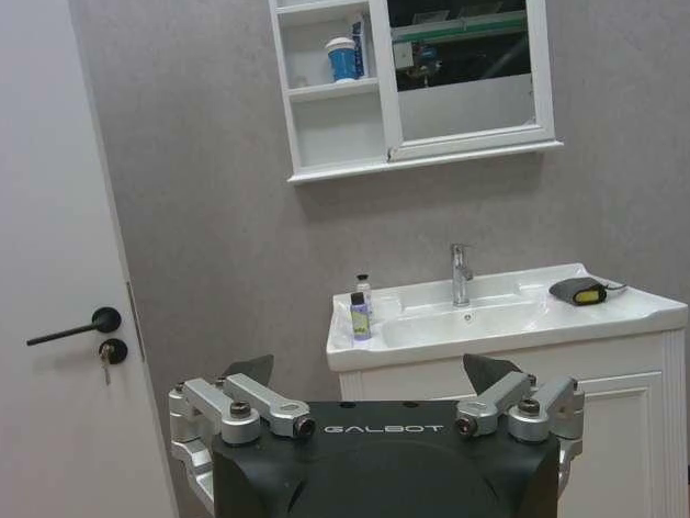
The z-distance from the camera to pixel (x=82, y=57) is 77.2 cm.
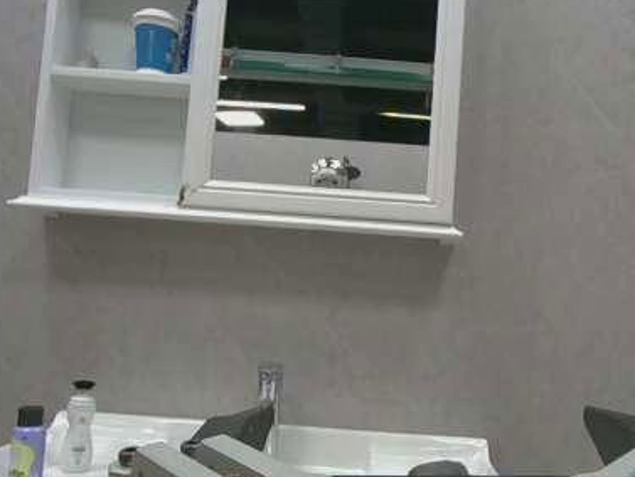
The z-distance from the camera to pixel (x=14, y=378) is 129.4 cm.
